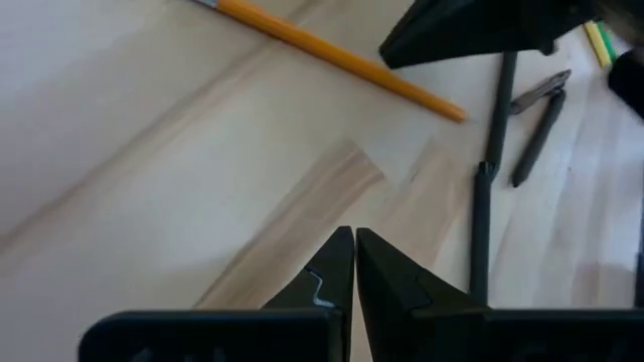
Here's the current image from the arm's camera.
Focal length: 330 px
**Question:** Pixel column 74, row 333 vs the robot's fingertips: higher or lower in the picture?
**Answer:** lower

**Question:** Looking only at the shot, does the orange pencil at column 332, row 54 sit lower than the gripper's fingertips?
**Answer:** no

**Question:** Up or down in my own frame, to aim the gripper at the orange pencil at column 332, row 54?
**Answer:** up

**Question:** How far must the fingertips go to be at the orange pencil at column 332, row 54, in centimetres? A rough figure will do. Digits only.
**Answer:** 10

